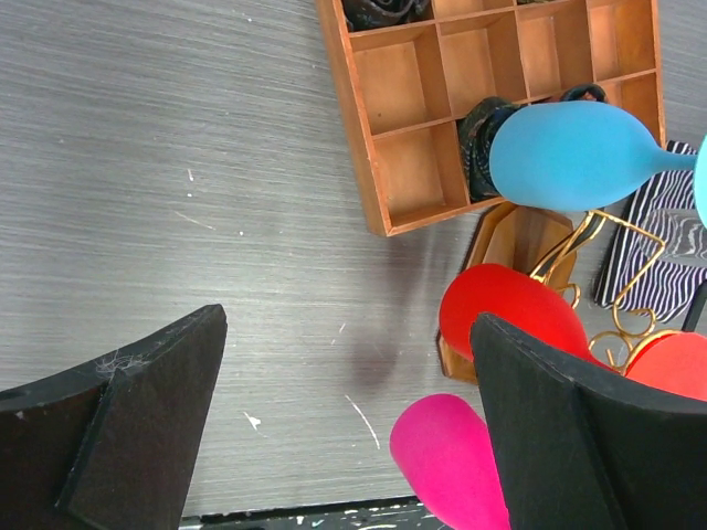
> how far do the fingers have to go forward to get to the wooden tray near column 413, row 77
About 331 millimeters.
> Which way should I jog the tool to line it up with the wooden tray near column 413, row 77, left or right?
Right.
